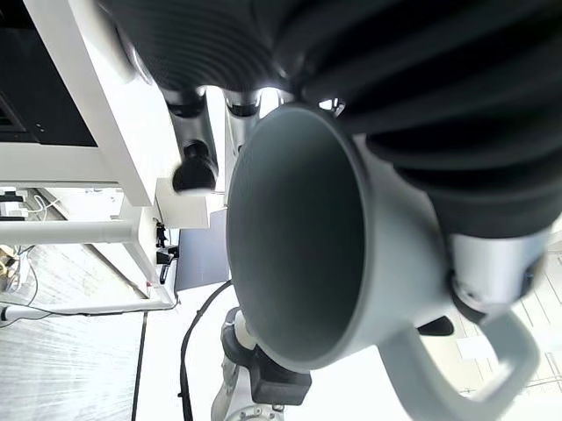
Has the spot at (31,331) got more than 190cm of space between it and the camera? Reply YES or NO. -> NO
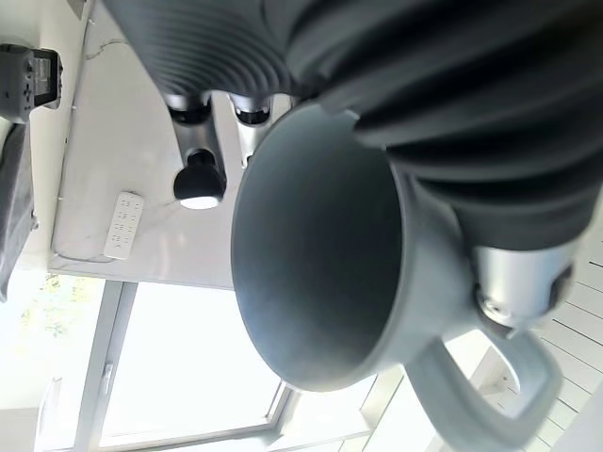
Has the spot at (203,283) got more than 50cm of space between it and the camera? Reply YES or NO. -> YES
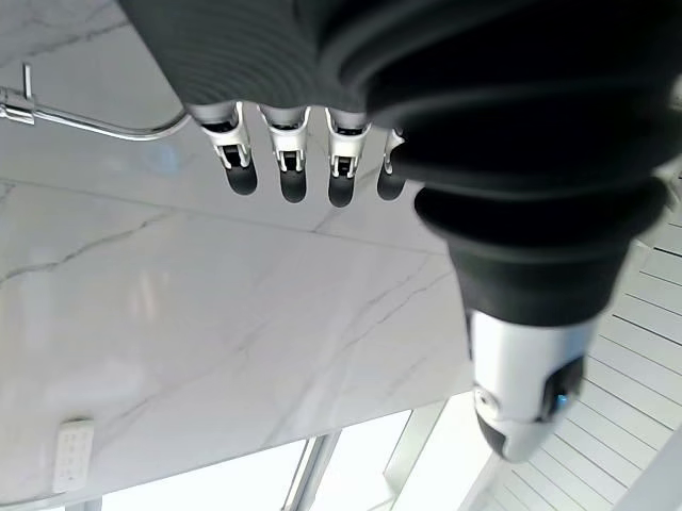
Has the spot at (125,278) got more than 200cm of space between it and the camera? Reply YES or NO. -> NO
